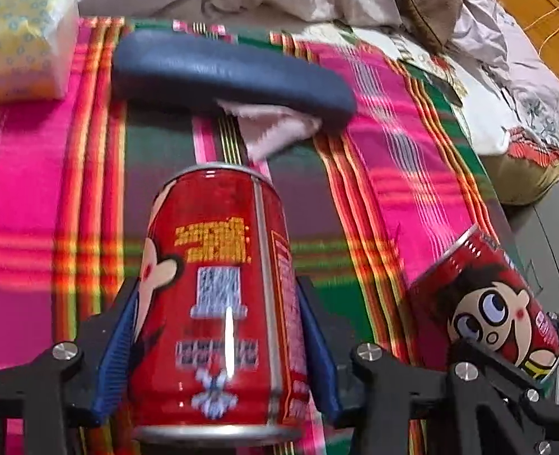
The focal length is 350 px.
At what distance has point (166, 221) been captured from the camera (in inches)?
3.99

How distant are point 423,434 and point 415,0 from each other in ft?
2.65

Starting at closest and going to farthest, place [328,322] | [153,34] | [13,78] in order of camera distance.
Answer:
[328,322], [13,78], [153,34]

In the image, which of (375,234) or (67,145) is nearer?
(67,145)

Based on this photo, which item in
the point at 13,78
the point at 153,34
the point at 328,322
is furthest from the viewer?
the point at 153,34

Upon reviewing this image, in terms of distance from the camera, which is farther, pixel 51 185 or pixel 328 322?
pixel 51 185

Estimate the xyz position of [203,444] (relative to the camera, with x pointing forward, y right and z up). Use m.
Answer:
(0.074, -0.016, -0.056)

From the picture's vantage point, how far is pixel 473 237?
0.14 m

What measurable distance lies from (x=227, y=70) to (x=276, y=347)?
0.14 metres

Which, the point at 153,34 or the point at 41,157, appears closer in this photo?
the point at 41,157

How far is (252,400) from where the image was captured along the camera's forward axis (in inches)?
2.92

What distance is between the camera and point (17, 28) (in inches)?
4.09

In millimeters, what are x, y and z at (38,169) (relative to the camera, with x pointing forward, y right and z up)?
(130, -110, 25)

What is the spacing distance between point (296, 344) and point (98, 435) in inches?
3.22

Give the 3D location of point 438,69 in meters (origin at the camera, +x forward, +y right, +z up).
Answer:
(0.656, 0.372, 0.335)

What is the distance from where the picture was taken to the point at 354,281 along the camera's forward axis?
170mm

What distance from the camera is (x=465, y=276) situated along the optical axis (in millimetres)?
137

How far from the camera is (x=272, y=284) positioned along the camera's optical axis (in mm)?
95

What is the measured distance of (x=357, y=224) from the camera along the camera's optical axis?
187 millimetres

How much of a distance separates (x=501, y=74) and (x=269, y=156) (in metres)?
1.01

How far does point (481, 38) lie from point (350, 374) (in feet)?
3.10

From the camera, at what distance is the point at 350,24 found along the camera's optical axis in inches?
22.69

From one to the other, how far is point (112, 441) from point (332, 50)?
0.30 m
